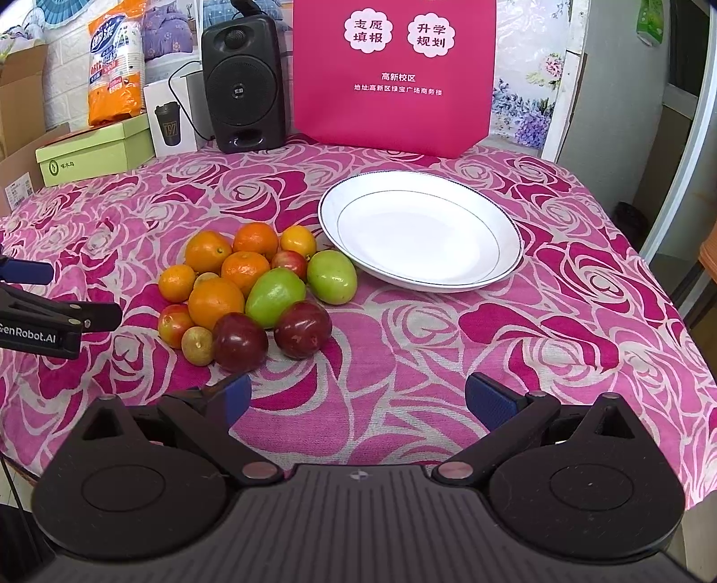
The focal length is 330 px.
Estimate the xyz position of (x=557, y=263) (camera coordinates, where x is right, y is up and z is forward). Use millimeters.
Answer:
(210, 30, 311)

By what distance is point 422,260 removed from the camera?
30.0 cm

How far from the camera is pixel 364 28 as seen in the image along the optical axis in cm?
36.3

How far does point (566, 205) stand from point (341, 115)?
0.35 meters

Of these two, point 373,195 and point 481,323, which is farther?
point 373,195

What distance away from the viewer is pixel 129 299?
24.4 centimetres

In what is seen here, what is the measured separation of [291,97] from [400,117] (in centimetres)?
18.4

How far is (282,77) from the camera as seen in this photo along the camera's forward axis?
16.55 inches

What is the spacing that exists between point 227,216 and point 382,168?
0.702ft

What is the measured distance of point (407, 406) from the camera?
18.5 centimetres

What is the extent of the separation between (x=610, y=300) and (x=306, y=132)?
0.46 meters

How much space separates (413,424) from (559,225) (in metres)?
0.33

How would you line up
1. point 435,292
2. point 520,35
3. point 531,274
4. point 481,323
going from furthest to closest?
point 520,35
point 531,274
point 435,292
point 481,323

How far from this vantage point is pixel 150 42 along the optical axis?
419mm

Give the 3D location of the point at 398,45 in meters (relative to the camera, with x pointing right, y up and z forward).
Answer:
(0.054, 0.346, 0.378)

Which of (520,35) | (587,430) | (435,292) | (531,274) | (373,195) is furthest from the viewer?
(520,35)

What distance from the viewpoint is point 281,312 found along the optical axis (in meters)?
0.23

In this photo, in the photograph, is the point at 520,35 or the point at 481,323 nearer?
the point at 481,323

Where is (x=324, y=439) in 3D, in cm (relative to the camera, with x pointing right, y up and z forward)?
(-1.9, -8.0, 16.8)

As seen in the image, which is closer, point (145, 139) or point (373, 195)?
point (373, 195)

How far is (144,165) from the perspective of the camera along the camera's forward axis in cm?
46.7

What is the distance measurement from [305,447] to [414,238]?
22.6cm

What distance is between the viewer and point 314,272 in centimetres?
24.8
